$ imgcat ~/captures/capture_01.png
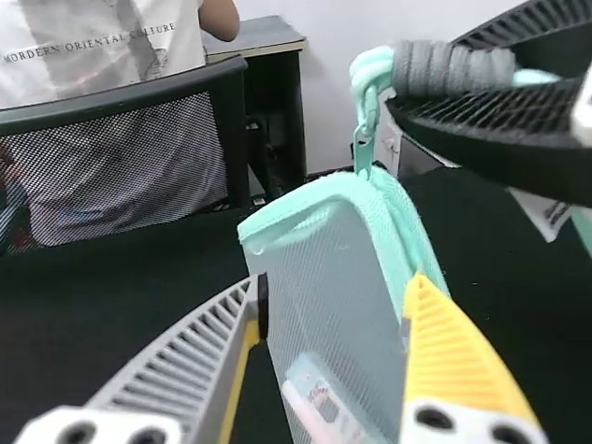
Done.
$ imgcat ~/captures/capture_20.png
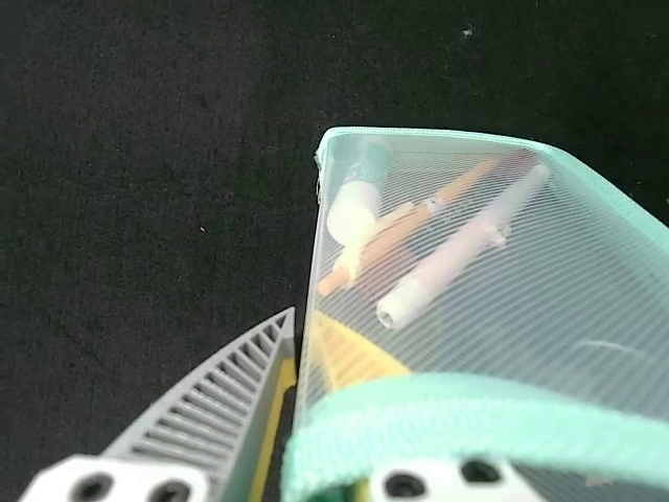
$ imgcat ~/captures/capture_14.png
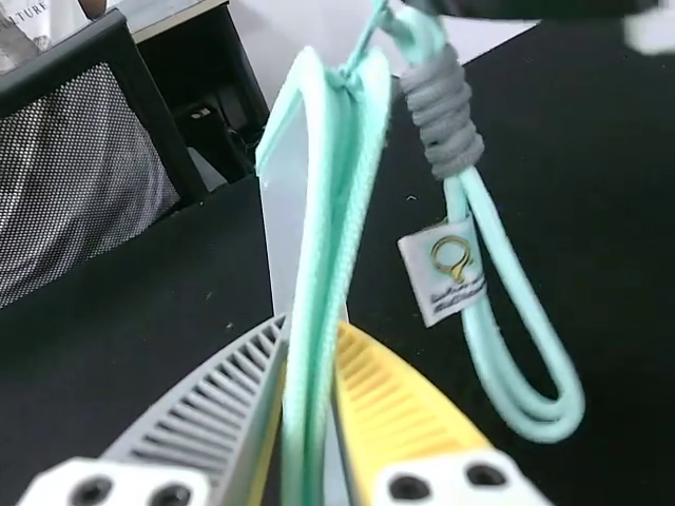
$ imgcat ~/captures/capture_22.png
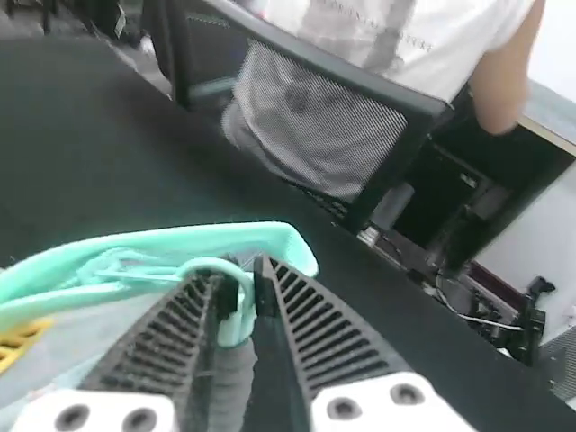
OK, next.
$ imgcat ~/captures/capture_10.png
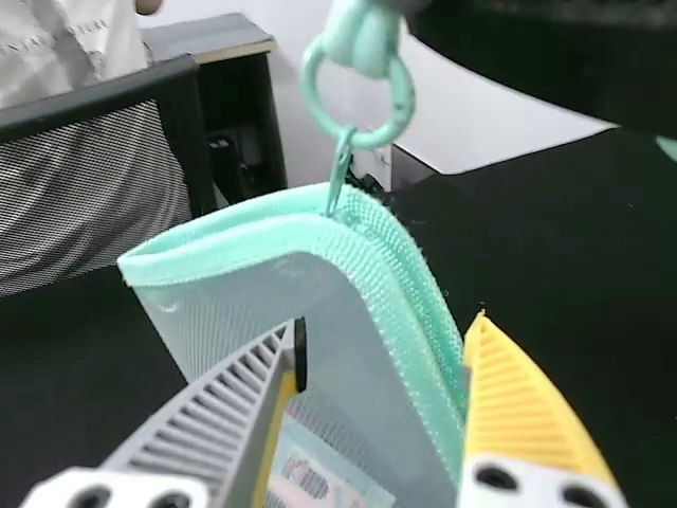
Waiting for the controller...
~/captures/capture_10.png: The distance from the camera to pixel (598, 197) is 0.51 m.
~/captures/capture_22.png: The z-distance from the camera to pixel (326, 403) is 0.08 m.
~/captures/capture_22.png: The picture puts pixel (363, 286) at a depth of 0.44 m.
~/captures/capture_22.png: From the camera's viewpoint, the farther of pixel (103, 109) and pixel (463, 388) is pixel (103, 109).
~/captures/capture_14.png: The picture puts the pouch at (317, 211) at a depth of 0.11 m.
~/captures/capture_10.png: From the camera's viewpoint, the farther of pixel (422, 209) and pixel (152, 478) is pixel (422, 209).
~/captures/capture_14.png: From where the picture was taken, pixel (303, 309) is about 0.11 m away.
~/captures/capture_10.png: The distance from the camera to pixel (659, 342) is 0.35 m.
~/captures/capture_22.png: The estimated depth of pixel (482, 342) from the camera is 0.44 m.
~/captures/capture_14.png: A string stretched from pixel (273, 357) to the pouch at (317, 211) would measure 0.04 m.
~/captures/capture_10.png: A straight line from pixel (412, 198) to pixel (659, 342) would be 0.32 m long.
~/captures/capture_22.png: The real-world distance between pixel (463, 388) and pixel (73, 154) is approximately 0.46 m.
